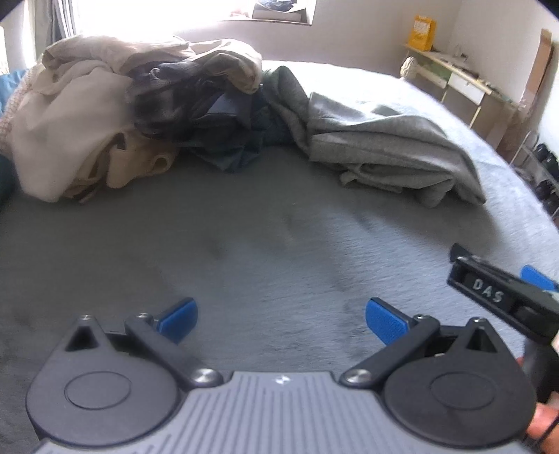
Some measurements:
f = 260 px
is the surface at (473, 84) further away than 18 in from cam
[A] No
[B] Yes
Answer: B
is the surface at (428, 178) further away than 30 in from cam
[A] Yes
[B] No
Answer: B
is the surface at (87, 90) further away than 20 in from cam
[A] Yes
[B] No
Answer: B
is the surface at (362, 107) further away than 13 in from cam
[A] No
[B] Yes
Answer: B
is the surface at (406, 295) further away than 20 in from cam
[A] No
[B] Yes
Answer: A
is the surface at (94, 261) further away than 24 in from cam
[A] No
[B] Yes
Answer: A
